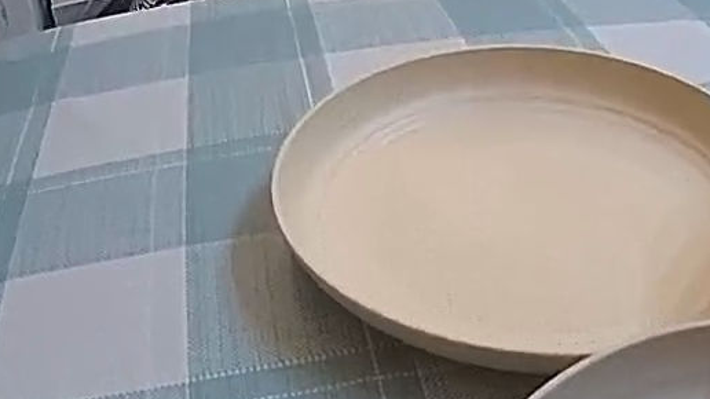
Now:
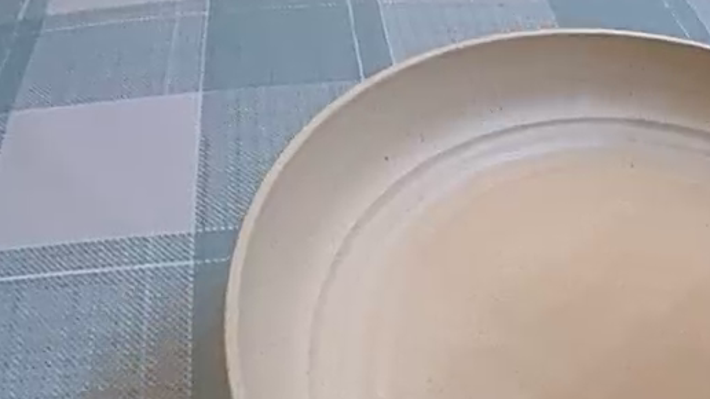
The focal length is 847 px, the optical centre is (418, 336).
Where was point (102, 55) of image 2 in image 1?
[118, 66]
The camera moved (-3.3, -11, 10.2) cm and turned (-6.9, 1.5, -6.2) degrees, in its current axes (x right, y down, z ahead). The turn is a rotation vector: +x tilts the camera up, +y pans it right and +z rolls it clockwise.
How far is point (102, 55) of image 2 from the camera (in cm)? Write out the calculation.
In image 1: (118, 66)
Lens distortion: too large to triangulate
Depth ≈ 31.5 cm
